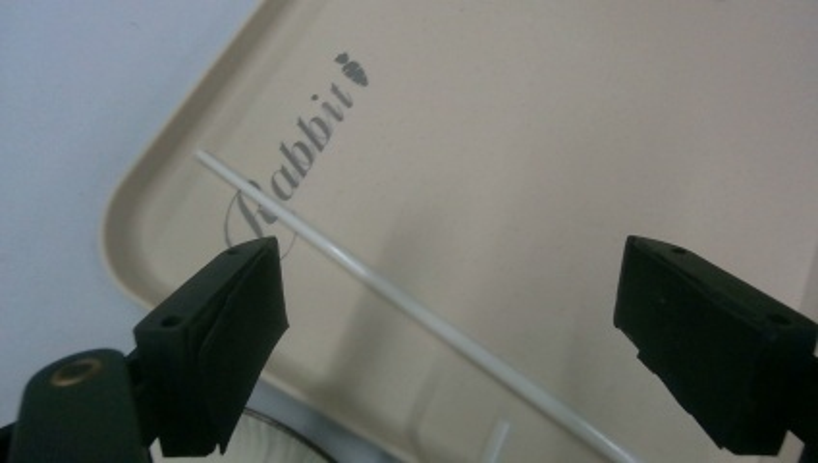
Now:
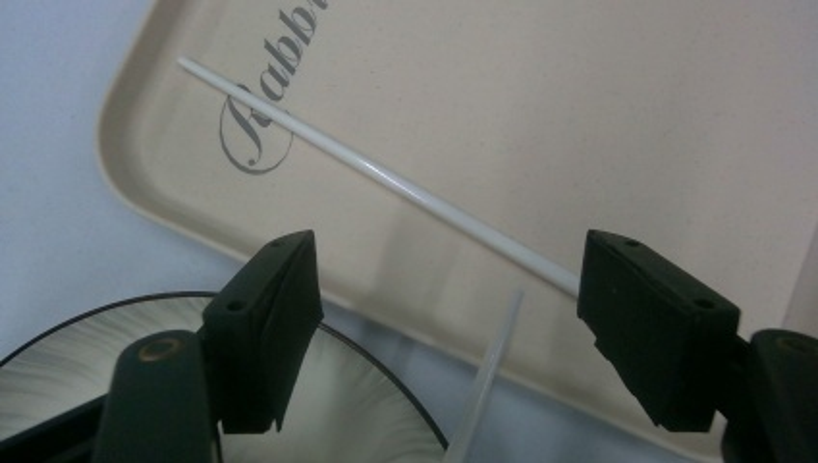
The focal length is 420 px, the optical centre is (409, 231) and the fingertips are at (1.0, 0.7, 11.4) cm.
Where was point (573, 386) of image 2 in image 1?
out of view
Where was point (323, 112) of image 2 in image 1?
[327, 216]
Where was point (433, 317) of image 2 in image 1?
[418, 435]
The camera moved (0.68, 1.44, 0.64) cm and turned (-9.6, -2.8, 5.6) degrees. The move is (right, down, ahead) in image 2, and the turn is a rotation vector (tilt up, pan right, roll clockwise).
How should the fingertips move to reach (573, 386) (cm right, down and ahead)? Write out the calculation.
Match in image 1: out of view, so can't triangulate
Depth ≈ 14.8 cm
Right of the camera = (x − centre x) × depth ÷ focal length = (573 − 409) × 14.8 ÷ 420 = 5.8 cm
Down from the camera = (y − centre y) × depth ÷ focal length = (386 − 231) × 14.8 ÷ 420 = 5.5 cm
Offset = (right, down, depth) − fingertips = (5.8, 5.5, 14.8) − (1.0, 0.7, 11.4) = (4.8, 4.8, 3.4) cm
Between the fingers? no
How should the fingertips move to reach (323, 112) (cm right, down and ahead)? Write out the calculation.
Match in image 1: (327, 216)
Lens distortion: small
Without the rotation = (327, 216) rotated by (9.6, 2.8, -5.6) degrees = (342, 152)
Shift in y = 152 − 112 = 40 px
Pixels from centre = 152 − 231 = -79 px
Depth = (focal length × move down − pixels from centre × move ahead) ÷ shift = (420 × 1.44 − (-79) × 0.64) ÷ 40 = (604.8 − (-50.56)) ÷ 40 = 655.36 ÷ 40 = 16.4 cm
Right of the camera = (x − centre x) × depth ÷ focal length = (323 − 409) × 16.4 ÷ 420 = -3.4 cm
Down from the camera = (y − centre y) × depth ÷ focal length = (112 − 231) × 16.4 ÷ 420 = -4.6 cm
Offset = (right, down, depth) − fingertips = (-3.4, -4.6, 16.4) − (1.0, 0.7, 11.4) = (-4.4, -5.3, 5.0) cm
Between the fingers? no
